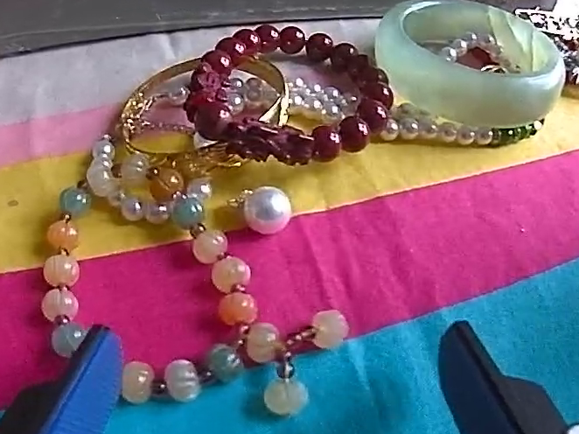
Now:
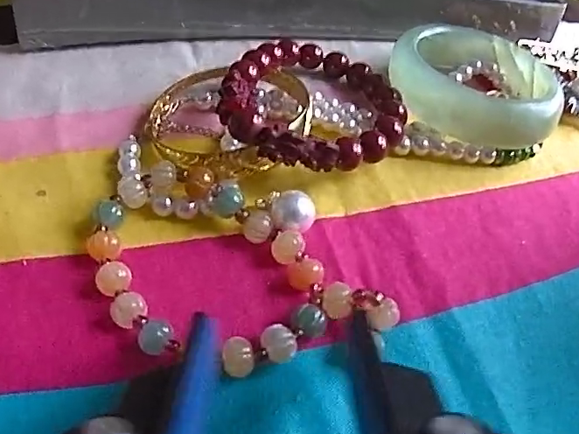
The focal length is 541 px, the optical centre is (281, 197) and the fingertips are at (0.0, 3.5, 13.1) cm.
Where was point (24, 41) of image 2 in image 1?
[0, 46]
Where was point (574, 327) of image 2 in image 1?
[577, 321]
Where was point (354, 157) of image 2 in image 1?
[332, 147]
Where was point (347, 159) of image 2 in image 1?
[325, 150]
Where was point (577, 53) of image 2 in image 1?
out of view
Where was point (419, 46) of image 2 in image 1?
[405, 23]
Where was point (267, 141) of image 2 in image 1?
[235, 137]
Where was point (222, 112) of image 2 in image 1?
[189, 108]
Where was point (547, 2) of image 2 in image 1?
out of view
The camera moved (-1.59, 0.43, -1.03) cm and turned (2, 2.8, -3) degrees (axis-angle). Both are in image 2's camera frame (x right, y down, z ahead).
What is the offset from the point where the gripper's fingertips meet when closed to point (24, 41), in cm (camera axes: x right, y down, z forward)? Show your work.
In image 1: (0, 46)
Lens distortion: too large to triangulate
Depth by eye: about 21.7 cm
Right of the camera: about -11.6 cm
Down from the camera: about -7.0 cm
From the fingertips = (right, down, depth) - fingertips = (-11.6, -7.0, 21.7) - (0.0, 3.5, 13.1) = (-11.6, -10.5, 8.6) cm
Would closing now pinch that exact spot? no
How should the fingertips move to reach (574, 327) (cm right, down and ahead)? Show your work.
In image 1: (577, 321)
Lens distortion: too large to triangulate
Depth by eye: about 15.5 cm
Right of the camera: about 9.6 cm
Down from the camera: about 4.3 cm
From the fingertips = (right, down, depth) - fingertips = (9.6, 4.3, 15.5) - (0.0, 3.5, 13.1) = (9.6, 0.8, 2.4) cm
Would closing now pinch that exact spot? no
